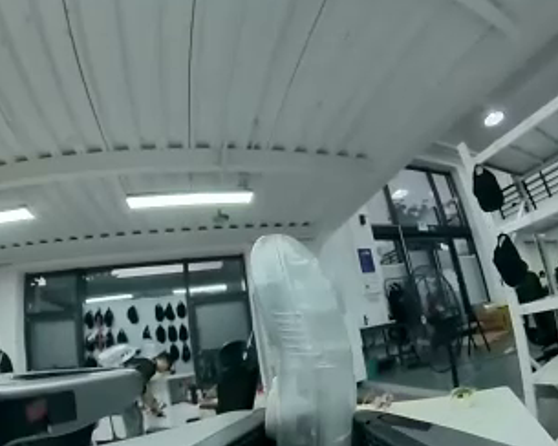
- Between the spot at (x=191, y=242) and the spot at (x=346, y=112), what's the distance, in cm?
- 283.5 cm
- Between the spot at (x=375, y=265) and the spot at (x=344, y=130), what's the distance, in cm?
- 289.2 cm
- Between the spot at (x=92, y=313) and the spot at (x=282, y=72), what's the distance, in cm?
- 394.8 cm
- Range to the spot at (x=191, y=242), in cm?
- 408.2 cm
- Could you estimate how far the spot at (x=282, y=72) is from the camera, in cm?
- 192.9 cm
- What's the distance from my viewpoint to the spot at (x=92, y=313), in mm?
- 3563 mm
